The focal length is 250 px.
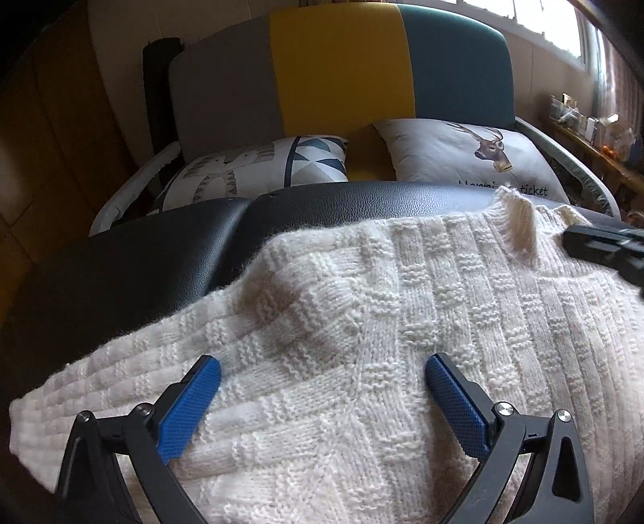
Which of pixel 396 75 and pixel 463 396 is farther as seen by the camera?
pixel 396 75

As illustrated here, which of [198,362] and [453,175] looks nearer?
[198,362]

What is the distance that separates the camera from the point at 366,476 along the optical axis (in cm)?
8.1

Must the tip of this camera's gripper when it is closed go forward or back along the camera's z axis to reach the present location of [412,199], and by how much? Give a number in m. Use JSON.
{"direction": "forward", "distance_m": 0.072}

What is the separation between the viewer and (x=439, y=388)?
0.093m

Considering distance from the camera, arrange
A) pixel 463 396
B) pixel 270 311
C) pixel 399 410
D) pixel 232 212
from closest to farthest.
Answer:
pixel 463 396 → pixel 399 410 → pixel 270 311 → pixel 232 212

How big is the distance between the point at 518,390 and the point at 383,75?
736 mm

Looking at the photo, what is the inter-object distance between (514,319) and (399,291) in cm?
7.2

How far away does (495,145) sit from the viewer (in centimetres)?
42.2

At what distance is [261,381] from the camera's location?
112 mm

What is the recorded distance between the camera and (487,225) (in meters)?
0.145

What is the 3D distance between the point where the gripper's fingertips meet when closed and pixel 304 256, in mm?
49

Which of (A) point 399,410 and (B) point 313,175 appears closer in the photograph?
(A) point 399,410

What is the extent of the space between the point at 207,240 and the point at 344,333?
6.26 inches

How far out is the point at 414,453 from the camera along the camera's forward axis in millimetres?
83

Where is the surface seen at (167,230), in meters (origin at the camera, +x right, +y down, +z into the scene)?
(-0.169, -0.055, 0.230)

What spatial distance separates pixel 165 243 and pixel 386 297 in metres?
0.219

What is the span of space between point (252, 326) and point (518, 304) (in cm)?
15.4

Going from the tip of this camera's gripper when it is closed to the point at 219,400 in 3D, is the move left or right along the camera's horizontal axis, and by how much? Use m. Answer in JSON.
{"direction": "left", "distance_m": 0.051}

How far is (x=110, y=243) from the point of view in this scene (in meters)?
0.246

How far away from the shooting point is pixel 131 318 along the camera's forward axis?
16.1cm

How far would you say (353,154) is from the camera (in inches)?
25.54

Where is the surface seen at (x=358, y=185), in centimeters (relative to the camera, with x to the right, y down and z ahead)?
(3.5, -9.1, 22.4)

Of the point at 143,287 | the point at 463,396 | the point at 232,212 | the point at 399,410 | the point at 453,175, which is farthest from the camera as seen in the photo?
the point at 453,175

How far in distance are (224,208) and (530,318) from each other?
0.273 metres

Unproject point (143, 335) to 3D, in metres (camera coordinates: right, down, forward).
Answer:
(-0.117, 0.036, 0.129)

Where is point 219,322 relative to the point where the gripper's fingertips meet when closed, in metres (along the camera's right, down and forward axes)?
(-0.057, -0.011, 0.001)
